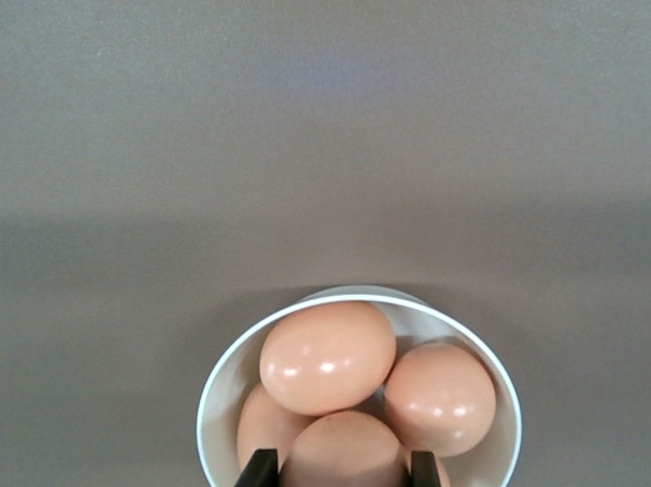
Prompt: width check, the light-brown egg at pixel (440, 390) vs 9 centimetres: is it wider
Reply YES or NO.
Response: NO

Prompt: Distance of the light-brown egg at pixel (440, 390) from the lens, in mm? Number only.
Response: 173

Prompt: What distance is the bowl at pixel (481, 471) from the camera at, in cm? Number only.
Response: 19.0

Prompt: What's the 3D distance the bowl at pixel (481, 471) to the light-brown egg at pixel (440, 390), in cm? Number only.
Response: 4.3

